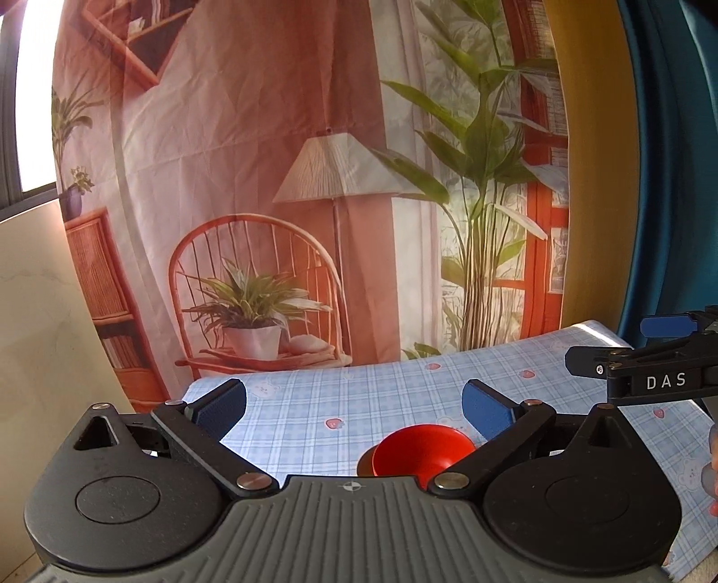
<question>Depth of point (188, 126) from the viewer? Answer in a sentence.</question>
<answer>Point (188, 126) sits about 0.540 m away.</answer>
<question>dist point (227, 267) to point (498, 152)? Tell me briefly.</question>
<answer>Roughly 0.580 m.</answer>
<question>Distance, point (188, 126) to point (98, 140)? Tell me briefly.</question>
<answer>Around 0.248 m.</answer>
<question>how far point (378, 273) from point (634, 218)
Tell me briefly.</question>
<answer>0.613 m or so.</answer>
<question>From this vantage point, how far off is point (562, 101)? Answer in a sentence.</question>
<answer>It's about 0.497 m away.</answer>
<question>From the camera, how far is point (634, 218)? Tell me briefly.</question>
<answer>0.565 m.</answer>
